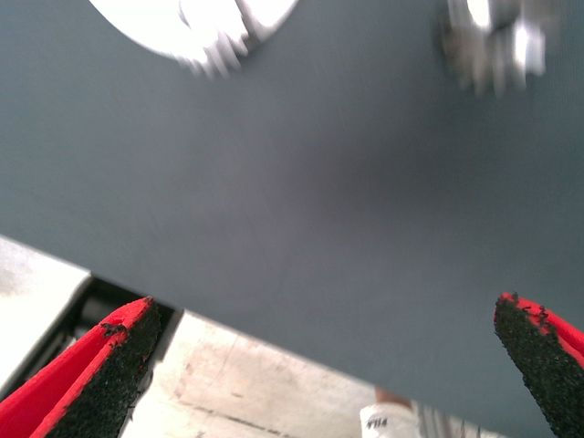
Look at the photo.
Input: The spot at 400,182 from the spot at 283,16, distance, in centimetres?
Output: 12.8
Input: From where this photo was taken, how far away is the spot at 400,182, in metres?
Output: 0.243
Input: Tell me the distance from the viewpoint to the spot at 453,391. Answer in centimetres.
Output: 36.9
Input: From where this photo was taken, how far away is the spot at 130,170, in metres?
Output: 0.259
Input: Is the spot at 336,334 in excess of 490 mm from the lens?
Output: No
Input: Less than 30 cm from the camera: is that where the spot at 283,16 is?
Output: Yes
